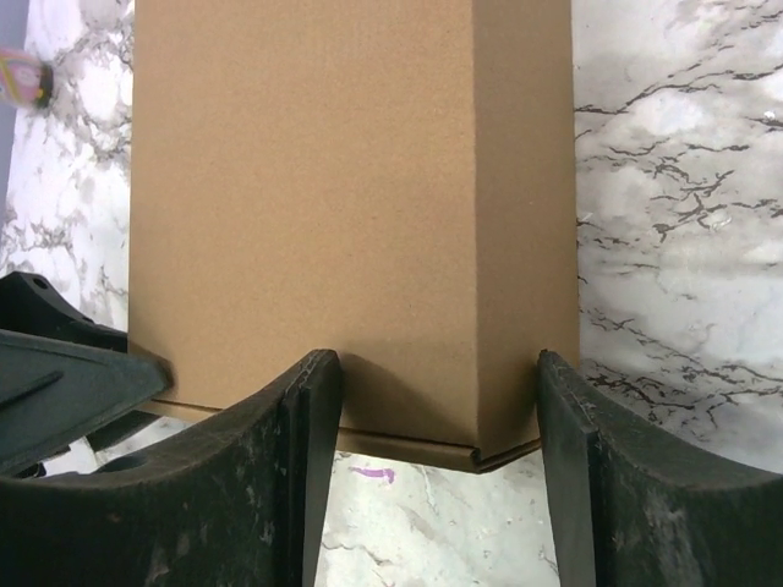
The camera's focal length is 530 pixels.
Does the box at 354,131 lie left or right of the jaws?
Left
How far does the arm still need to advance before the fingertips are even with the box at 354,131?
5.0 centimetres
